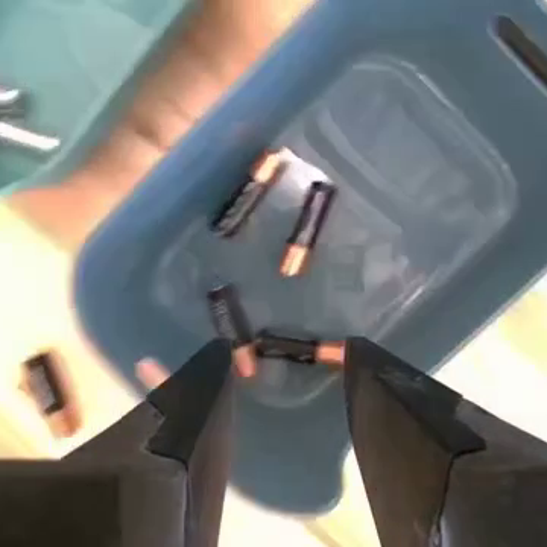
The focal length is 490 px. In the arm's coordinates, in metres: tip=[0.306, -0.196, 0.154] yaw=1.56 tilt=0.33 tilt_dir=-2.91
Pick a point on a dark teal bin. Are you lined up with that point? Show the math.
Dark teal bin: pixel (485, 146)
Where the gripper would land: (281, 303)
Offset right in the image ~ 0.099 m
Offset up in the image ~ 0.080 m
Image right, in the arm's axes = (cos(yaw), sin(yaw)) = (cos(1.56), sin(1.56)) = (0.011, 1.000)
Image up, in the arm's axes = (-sin(yaw), cos(yaw)) = (-1.000, 0.011)
Move = offset right * image right + offset up * image up = 0.099 * (0.011, 1.000) + 0.080 * (-1.000, 0.011) = (-0.079, 0.100) m
Goal = tip + move = (0.306, -0.196) + (-0.079, 0.100) = (0.227, -0.096) m
Length of the move = sqrt((-0.079)**2 + 0.100**2) = 0.127 m
Lined up (within 0.02 m)? 0.127 >= 0.02, so no
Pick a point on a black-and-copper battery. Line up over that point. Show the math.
Black-and-copper battery: pixel (319, 195)
Where the gripper would land: (281, 303)
Offset right in the image ~ 0.018 m
Offset up in the image ~ 0.055 m
Image right, in the arm's axes = (cos(yaw), sin(yaw)) = (cos(1.56), sin(1.56)) = (0.011, 1.000)
Image up, in the arm's axes = (-sin(yaw), cos(yaw)) = (-1.000, 0.011)
Move = offset right * image right + offset up * image up = 0.018 * (0.011, 1.000) + 0.055 * (-1.000, 0.011) = (-0.055, 0.019) m
Goal = tip + move = (0.306, -0.196) + (-0.055, 0.019) = (0.251, -0.177) m
Length of the move = sqrt((-0.055)**2 + 0.019**2) = 0.058 m
Already lined up (within 0.02 m)? 0.058 >= 0.02, so no
